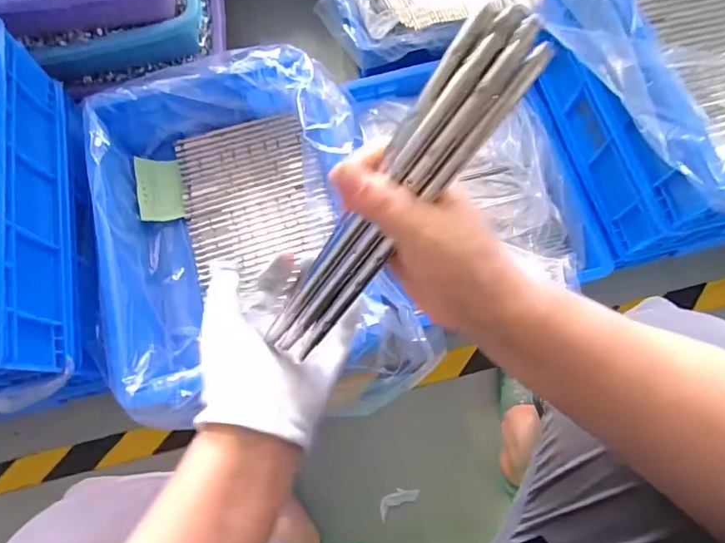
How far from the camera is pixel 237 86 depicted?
63.9 cm

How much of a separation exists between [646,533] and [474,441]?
0.379m

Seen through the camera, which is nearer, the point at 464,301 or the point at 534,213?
the point at 464,301

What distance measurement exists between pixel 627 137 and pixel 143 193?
25.83 inches

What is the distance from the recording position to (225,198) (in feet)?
2.228

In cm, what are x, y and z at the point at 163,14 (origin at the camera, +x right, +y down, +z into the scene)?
(-28.4, -36.8, 66.5)

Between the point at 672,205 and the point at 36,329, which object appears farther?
the point at 672,205

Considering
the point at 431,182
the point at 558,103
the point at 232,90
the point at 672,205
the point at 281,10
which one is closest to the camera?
the point at 431,182

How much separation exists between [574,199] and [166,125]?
609mm

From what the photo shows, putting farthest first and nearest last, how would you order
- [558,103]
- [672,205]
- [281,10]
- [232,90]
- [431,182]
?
[281,10] → [558,103] → [232,90] → [672,205] → [431,182]

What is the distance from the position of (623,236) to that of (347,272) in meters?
0.538

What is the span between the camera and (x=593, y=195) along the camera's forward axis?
2.165ft

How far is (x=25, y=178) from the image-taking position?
523 millimetres

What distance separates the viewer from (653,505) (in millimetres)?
289

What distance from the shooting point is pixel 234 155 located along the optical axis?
0.694 m

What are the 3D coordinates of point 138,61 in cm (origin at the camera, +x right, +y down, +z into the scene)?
(-34.7, -32.7, 72.4)

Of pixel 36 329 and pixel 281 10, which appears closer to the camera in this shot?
pixel 36 329

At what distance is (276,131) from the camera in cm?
69.3

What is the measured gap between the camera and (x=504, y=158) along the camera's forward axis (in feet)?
2.314

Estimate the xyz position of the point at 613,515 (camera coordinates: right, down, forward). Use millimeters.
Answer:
(169, 164, 309)

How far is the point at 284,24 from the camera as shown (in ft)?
3.286

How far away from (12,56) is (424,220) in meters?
0.578

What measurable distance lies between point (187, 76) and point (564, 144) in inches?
21.41
